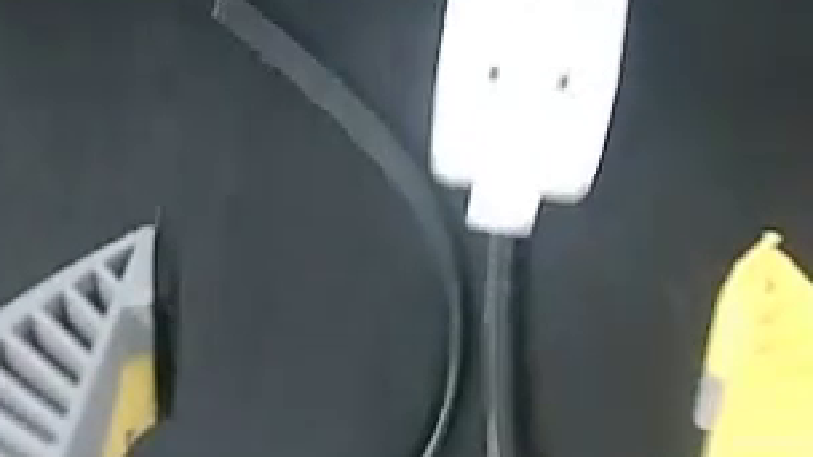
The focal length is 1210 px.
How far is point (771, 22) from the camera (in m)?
0.21
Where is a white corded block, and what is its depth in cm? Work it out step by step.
Pixel: (538, 1)
Endpoints: (439, 50), (619, 76)
Span in pixels = sqrt((619 - 439)**2 + (76 - 50)**2) = 182 px
Physical span ~ 3.1 cm
Distance from the camera = focal length * physical span / span in pixels = 1210 * 3.1 / 182 = 20.6 cm
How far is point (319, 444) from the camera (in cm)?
21.5
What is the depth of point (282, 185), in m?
0.22
